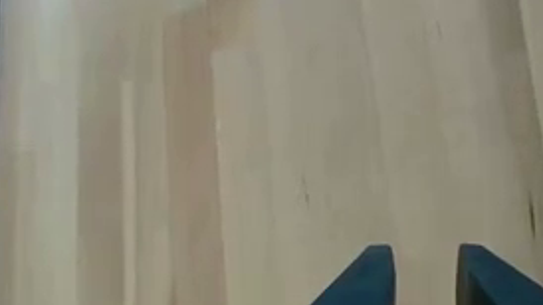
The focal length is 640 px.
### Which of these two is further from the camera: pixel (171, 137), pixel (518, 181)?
pixel (171, 137)

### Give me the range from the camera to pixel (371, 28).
51.8 cm

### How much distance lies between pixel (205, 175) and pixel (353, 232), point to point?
14.2 cm

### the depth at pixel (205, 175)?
54.9 cm

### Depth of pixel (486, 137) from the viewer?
45.4 cm

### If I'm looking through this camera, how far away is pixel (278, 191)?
51.5 cm

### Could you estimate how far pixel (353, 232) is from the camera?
47.8 cm

